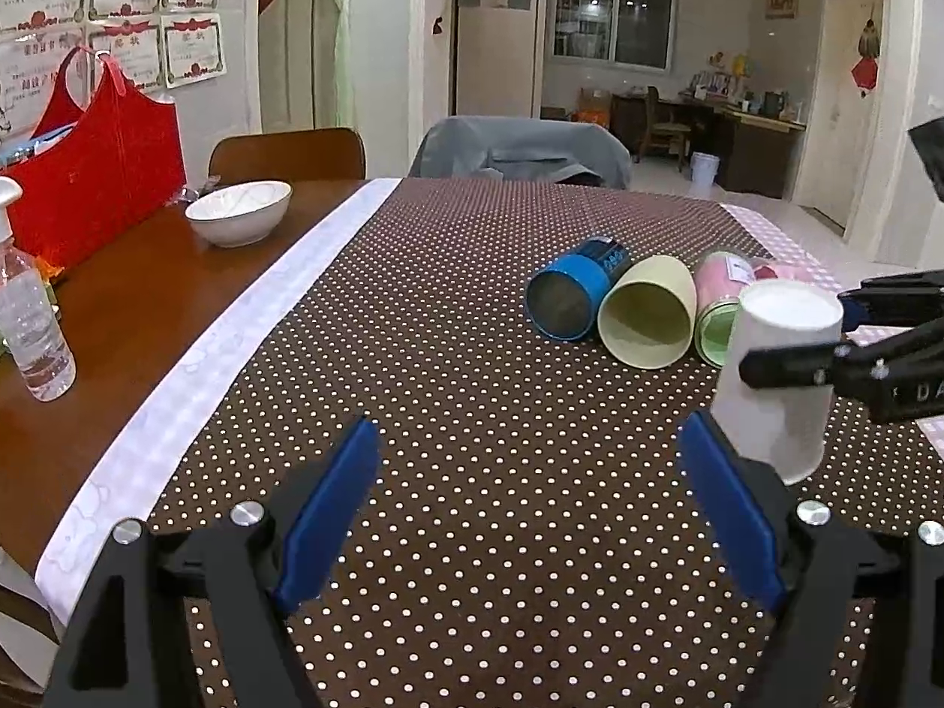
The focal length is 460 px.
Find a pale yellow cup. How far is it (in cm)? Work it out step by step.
Pixel: (647, 313)
Endpoints: (601, 303), (695, 319)
Span in pixels = sqrt((695 - 601)**2 + (319 - 303)**2) = 95 px
Actual span ~ 8.3 cm
Distance from the camera = focal length * actual span / span in pixels = 460 * 8.3 / 95 = 40.2 cm
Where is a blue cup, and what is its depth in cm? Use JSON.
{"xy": [576, 290], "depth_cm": 40.4}
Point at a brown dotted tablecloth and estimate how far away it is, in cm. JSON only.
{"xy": [486, 366], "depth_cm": 37.6}
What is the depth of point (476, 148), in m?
1.054
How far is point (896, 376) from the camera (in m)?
0.123
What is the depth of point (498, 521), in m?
0.247
